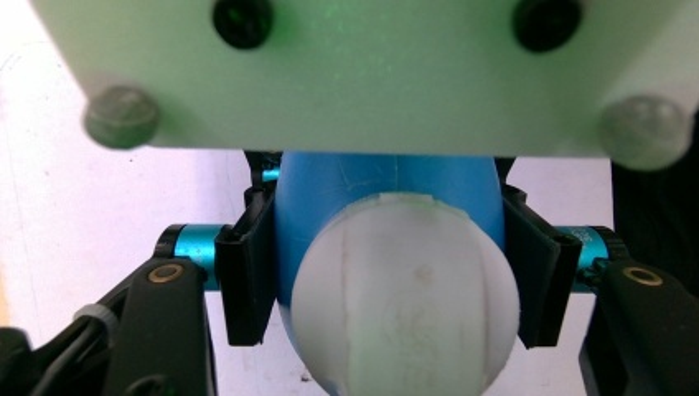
The distance between the lens and point (98,322) is 0.066 m.
The straight-line distance between point (91,175) and point (225,228) is 0.275 m.
With point (500,324) set to zero depth, point (91,175) sits at 0.228 m.
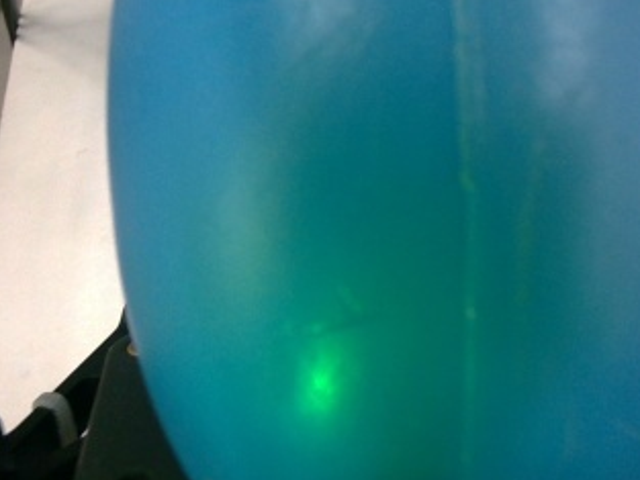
The distance between the lens and point (99,113) is 0.317 m.
The straight-line distance between point (97,101) and point (90,274) is 0.142 m.
